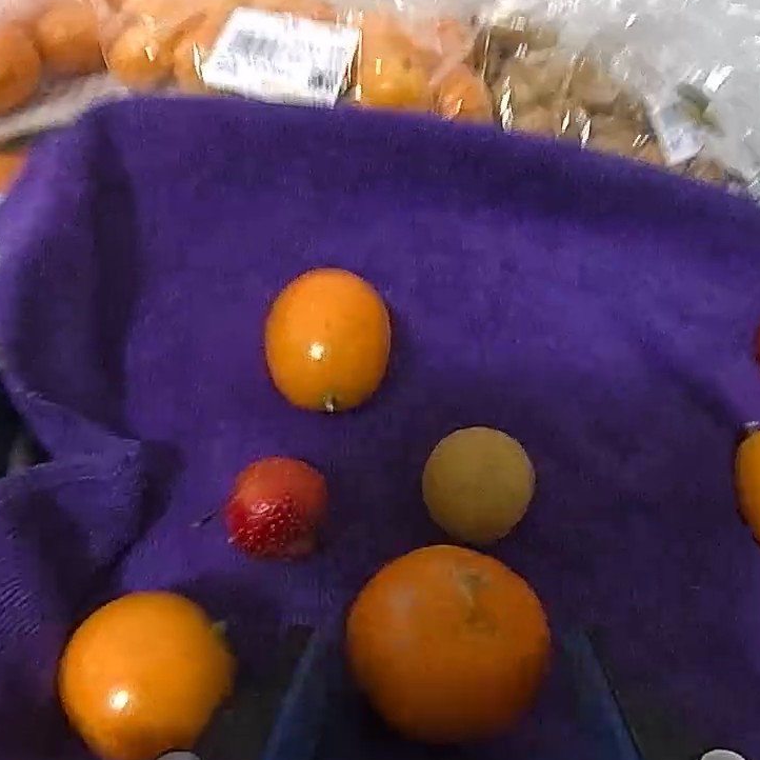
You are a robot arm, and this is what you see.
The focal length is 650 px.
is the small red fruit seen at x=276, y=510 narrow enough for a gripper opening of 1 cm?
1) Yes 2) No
2)
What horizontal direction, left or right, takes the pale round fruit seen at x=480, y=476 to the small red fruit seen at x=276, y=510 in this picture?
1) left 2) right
1)
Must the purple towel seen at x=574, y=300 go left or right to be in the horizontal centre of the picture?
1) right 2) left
2)
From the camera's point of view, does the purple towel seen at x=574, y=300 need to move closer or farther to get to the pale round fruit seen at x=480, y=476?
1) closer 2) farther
1)
